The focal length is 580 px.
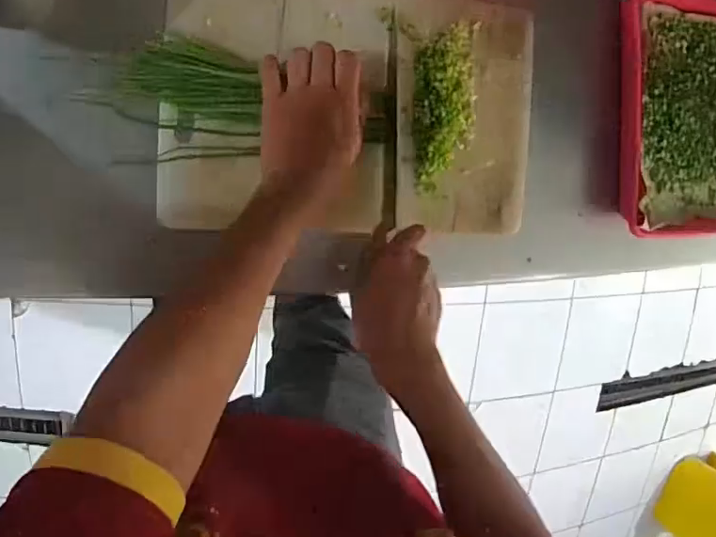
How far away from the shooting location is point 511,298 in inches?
61.45

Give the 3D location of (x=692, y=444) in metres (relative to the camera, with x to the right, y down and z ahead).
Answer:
(1.444, 0.787, 2.110)

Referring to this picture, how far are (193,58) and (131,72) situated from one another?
0.056 metres

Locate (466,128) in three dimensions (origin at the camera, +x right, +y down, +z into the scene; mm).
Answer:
(105, -130, 533)

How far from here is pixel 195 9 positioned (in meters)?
0.443

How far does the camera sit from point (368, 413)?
634mm

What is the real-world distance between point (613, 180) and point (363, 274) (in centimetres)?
33.1

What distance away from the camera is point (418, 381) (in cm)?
45.4

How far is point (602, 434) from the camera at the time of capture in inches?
73.36

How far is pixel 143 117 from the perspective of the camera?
1.506 feet

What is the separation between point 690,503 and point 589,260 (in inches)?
83.18

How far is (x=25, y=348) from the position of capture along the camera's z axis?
1238 millimetres

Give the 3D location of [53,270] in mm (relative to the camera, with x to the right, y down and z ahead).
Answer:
(-262, 7, 452)

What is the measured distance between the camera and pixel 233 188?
0.491m

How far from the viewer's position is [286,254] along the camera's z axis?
43.9 centimetres

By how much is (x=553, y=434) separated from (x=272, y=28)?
169.1 centimetres
